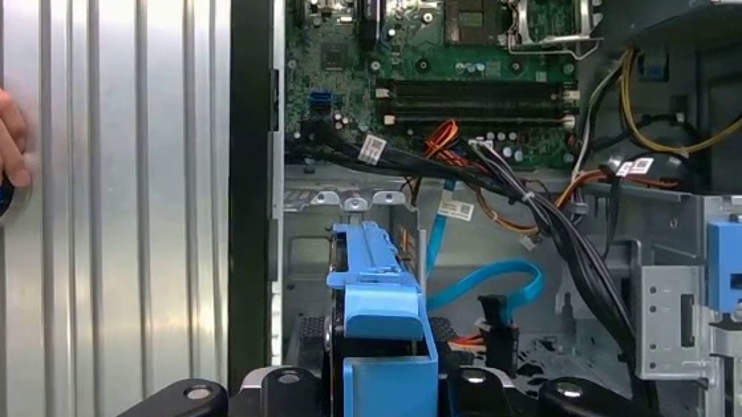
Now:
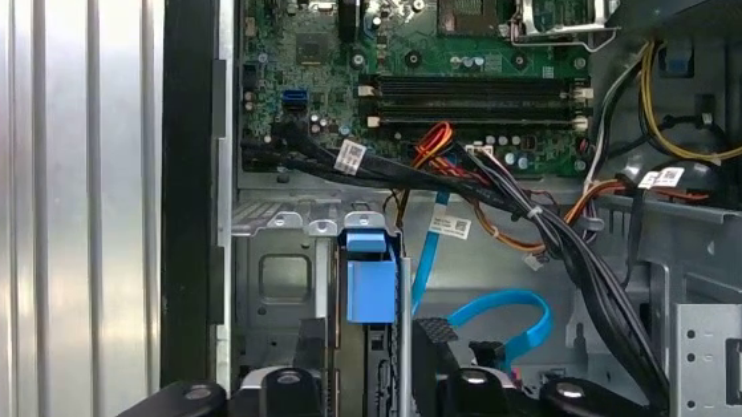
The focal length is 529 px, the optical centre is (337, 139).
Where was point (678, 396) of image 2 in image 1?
[643, 340]
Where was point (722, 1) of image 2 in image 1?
[683, 19]
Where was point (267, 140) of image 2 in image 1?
[296, 135]
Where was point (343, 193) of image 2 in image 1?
[361, 182]
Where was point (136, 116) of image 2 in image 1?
[179, 115]
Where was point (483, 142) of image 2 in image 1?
[484, 138]
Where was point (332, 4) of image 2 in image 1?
[352, 17]
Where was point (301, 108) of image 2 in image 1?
[326, 108]
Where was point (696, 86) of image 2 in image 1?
[670, 89]
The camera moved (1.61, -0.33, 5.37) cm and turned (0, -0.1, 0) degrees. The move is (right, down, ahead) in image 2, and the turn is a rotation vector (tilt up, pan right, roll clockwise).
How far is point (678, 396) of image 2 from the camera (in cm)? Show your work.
Match in image 1: (643, 340)
Lens distortion: small
Corrected for the turn = (643, 340) rotated by (0, 0.1, 0) degrees = (644, 340)
Disparity in y = 340 - 396 = -56 px
Pixels from centre = 340 - 139 = 201 px
Depth = (focal length * move down - pixels from centre * move ahead) / disparity = (529 * (-0.33) - 201 * 5.37) / (-56) = (-174.57 - 1079.37) / (-56) = -1253.94 / (-56) = 22.4 cm
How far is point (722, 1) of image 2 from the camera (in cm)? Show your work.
Match in image 1: (683, 19)
Lens distortion: small
Corrected for the turn = (683, 19) rotated by (0, 0.1, 0) degrees = (684, 19)
Disparity in x = 684 - 722 = -38 px
Pixels from centre = 684 - 337 = 347 px
Depth = (focal length * move right - pixels from centre * move ahead) / disparity = (529 * 1.61 - 347 * 5.37) / (-38) = (851.69 - 1863.39) / (-38) = -1011.7 / (-38) = 26.6 cm
